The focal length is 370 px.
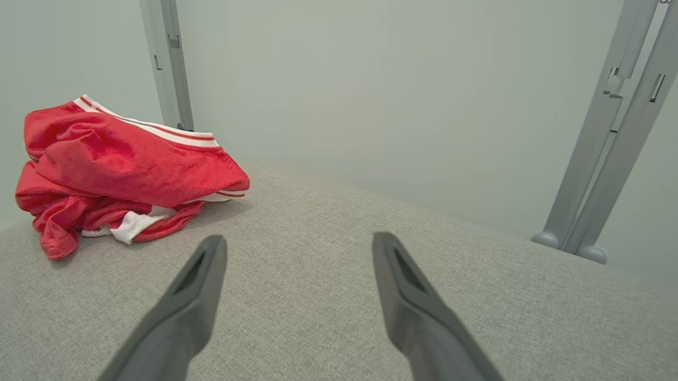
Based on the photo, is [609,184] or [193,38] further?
[193,38]

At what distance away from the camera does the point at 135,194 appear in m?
0.32

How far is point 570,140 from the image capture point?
59.2 cm

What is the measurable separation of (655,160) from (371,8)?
19.06 inches

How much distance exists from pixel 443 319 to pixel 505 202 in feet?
2.12

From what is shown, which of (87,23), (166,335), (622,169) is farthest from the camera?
(87,23)

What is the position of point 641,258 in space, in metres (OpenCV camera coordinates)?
(0.445, 0.102, 0.589)

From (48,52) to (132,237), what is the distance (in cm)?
66.7

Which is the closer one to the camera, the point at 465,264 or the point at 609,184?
the point at 465,264

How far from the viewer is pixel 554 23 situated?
556mm

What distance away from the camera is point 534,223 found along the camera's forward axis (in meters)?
0.66

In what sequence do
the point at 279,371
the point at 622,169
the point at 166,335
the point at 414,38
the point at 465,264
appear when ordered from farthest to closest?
1. the point at 414,38
2. the point at 622,169
3. the point at 465,264
4. the point at 279,371
5. the point at 166,335

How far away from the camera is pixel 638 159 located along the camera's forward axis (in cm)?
55.4

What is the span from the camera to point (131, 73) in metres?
0.87

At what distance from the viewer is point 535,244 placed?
0.39m

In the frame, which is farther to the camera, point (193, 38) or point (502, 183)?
point (193, 38)

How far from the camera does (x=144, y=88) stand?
905 mm

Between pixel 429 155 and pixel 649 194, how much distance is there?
0.32 m

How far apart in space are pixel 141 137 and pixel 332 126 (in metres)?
0.53

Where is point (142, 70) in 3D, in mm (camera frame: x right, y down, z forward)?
(-498, -308, 888)

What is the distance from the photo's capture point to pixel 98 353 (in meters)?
0.22

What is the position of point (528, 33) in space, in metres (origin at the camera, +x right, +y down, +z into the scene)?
(0.268, -0.224, 0.575)

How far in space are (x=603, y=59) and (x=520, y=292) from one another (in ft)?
1.33
